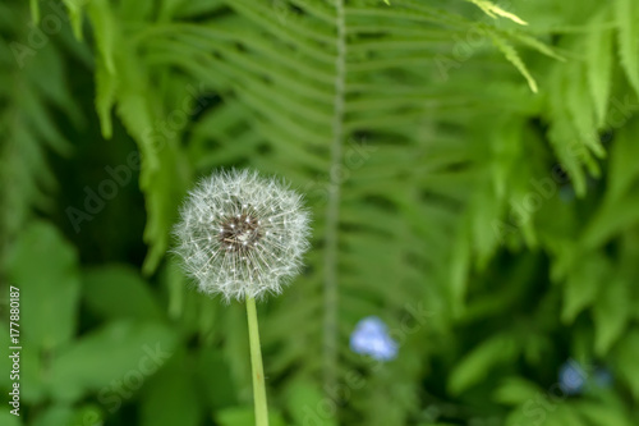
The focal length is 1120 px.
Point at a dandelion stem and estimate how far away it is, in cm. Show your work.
Pixel: (257, 365)
Endpoints: (247, 294), (262, 425)
Span in pixels = √((262 − 247)² + (425 − 294)²) = 132 px
Physical span ≈ 4.0 cm
Depth = focal length × physical span ÷ span in pixels = 1120 × 4.0 ÷ 132 = 33.9 cm
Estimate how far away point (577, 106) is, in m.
0.436
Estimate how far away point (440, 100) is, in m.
0.486
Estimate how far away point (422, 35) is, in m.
0.445
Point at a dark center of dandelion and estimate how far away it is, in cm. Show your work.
Pixel: (239, 233)
Endpoints: (220, 242), (258, 224)
Span in pixels = √((258 − 220)² + (242 − 224)²) = 42 px
Physical span ≈ 1.3 cm
Depth = focal length × physical span ÷ span in pixels = 1120 × 1.3 ÷ 42 = 34.7 cm
